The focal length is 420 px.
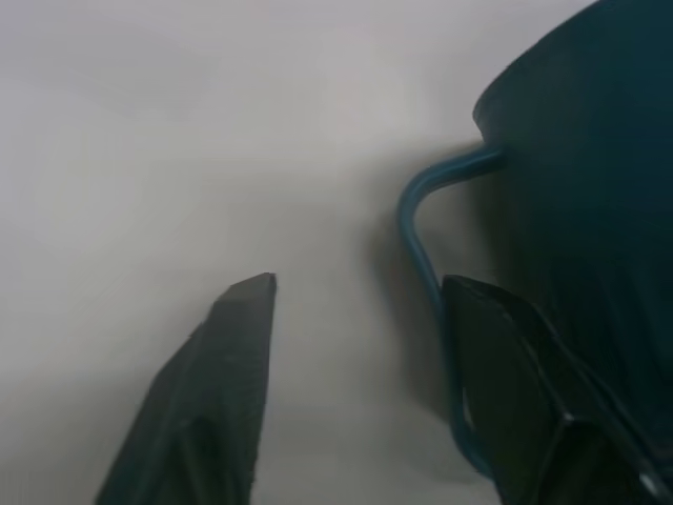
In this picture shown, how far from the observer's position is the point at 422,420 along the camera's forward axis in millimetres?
96

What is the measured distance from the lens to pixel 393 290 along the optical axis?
0.10m

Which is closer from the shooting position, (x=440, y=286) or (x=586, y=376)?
(x=586, y=376)

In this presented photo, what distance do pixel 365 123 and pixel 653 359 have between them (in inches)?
3.16

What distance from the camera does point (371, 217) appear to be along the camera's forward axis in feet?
0.34

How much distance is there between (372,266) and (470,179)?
0.03 metres

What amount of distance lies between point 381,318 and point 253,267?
3.3 cm

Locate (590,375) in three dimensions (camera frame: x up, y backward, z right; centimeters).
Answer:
(-1.9, -6.3, 3.9)

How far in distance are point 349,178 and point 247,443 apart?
6.6cm

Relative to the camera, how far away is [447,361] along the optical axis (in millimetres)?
97

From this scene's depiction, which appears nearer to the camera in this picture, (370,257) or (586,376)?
(586,376)

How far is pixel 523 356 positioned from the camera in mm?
64

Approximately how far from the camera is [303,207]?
0.341ft

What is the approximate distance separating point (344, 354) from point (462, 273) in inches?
1.44

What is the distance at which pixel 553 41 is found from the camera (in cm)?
7.8

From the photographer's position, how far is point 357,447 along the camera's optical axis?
9.2cm

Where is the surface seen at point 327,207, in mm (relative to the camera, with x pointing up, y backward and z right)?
(12, -105, -2)

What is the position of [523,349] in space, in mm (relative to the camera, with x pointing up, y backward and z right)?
(-15, -65, 29)

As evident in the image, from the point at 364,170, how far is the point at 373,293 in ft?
0.10

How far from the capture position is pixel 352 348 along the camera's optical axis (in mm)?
98

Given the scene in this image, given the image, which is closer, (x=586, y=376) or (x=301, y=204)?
(x=586, y=376)
